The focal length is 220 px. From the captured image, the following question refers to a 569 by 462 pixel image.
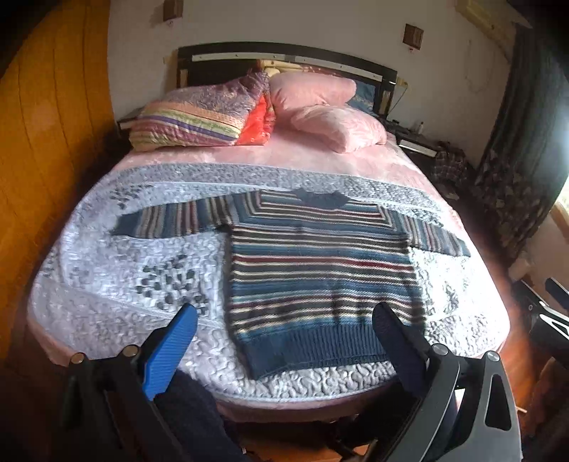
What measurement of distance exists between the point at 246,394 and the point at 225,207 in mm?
499

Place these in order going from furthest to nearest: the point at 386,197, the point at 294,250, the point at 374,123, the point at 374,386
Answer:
the point at 374,123 > the point at 386,197 > the point at 294,250 > the point at 374,386

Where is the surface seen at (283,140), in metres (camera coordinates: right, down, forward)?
(-0.004, -0.519, 1.040)

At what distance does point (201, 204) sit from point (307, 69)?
108.2 centimetres

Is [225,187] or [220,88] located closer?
[225,187]

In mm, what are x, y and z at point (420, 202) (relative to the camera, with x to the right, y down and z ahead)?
(610, -175, 833)

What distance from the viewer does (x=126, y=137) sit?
1.383m

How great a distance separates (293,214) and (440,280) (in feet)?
1.691

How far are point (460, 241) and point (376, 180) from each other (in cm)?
46.9

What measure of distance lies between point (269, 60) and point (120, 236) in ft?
3.755

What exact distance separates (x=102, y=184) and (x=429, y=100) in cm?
266.2

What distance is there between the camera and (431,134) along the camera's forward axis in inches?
69.64

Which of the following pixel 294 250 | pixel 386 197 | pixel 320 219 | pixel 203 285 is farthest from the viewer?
pixel 386 197

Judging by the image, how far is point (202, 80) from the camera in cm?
138.7

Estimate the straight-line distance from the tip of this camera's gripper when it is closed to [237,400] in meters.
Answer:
0.333

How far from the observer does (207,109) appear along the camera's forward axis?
76.5 centimetres

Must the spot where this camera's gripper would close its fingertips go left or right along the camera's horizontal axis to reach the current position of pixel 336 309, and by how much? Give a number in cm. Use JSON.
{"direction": "right", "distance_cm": 11.5}

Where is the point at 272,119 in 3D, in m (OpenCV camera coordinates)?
(-0.064, -0.658, 1.049)

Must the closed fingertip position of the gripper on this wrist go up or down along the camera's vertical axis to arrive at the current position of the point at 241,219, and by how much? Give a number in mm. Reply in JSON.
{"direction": "up", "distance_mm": 95}

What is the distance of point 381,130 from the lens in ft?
3.635

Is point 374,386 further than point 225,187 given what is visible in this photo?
No

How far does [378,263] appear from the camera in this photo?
0.557 metres

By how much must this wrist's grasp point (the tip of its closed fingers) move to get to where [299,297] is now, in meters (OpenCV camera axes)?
(0.033, 0.088, 0.340)

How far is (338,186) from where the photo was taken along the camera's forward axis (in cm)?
79.9

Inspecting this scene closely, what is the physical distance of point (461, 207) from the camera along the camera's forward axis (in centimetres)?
184.5

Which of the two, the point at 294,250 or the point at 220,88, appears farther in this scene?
the point at 220,88

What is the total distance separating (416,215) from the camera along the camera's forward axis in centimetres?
75.6
